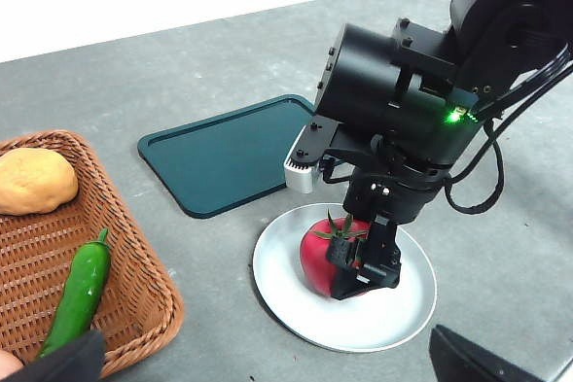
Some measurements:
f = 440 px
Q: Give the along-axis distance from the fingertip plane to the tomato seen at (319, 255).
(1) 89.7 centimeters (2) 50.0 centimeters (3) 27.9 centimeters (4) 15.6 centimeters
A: 3
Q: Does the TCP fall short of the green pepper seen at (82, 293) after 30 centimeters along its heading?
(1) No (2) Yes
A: 1
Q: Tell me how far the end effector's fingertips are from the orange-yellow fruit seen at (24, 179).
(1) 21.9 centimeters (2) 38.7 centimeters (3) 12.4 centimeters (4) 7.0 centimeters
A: 2
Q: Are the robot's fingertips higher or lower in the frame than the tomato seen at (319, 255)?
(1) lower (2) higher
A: 1
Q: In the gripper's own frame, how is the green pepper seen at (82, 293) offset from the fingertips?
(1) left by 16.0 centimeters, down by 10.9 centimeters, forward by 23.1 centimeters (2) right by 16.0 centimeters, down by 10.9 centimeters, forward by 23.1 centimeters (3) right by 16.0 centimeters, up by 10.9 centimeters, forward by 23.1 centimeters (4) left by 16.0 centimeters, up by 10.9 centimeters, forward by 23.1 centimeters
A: 1
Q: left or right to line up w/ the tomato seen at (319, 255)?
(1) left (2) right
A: 2
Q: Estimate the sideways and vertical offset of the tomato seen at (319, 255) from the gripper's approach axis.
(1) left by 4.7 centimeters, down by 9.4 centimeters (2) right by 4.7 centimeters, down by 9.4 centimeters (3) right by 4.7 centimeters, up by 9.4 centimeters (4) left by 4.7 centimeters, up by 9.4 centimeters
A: 2
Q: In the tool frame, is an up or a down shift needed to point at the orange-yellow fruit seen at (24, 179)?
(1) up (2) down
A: 2
